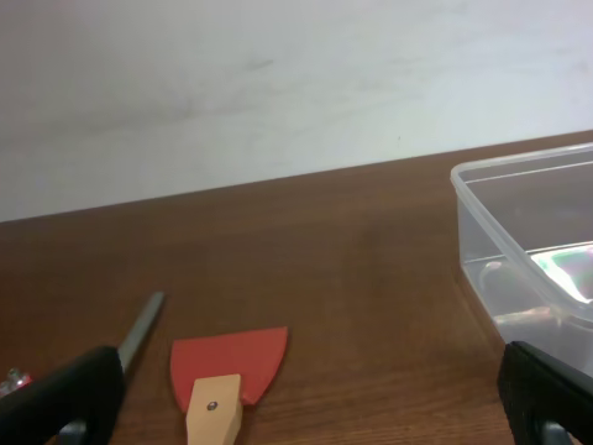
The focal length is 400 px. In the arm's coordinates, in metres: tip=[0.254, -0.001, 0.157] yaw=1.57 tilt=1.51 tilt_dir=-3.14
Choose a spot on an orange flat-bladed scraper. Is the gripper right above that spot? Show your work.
Orange flat-bladed scraper: at (222, 365)
Where the gripper would land: below the image
Error right in the image ~ -0.093 m
Error up in the image ~ 0.149 m
Image right, in the arm's axes = (cos(yaw), sin(yaw)) = (cos(1.57), sin(1.57)) = (0.001, 1.000)
Image up, in the arm's axes = (-sin(yaw), cos(yaw)) = (-1.000, 0.001)
Move = error right * image right + error up * image up = -0.093 * (0.001, 1.000) + 0.149 * (-1.000, 0.001) = (-0.149, -0.093) m
Goal = tip + move = (0.254, -0.001) + (-0.149, -0.093) = (0.105, -0.094) m
Length of the move = sqrt((-0.149)**2 + (-0.093)**2) = 0.176 m
Lined up (within 0.02 m)? 0.176 >= 0.02, so no
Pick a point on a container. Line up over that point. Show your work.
Container: at (582, 215)
Where the gripper would land: below the image
Error right in the image ~ 0.223 m
Error up in the image ~ 0.243 m
Image right, in the arm's axes = (cos(yaw), sin(yaw)) = (cos(1.57), sin(1.57)) = (0.001, 1.000)
Image up, in the arm's axes = (-sin(yaw), cos(yaw)) = (-1.000, 0.001)
Move = error right * image right + error up * image up = 0.223 * (0.001, 1.000) + 0.243 * (-1.000, 0.001) = (-0.243, 0.223) m
Goal = tip + move = (0.254, -0.001) + (-0.243, 0.223) = (0.011, 0.222) m
Length of the move = sqrt((-0.243)**2 + 0.223**2) = 0.330 m
Lined up to begin with (within 0.02 m)? 0.330 >= 0.02, so no
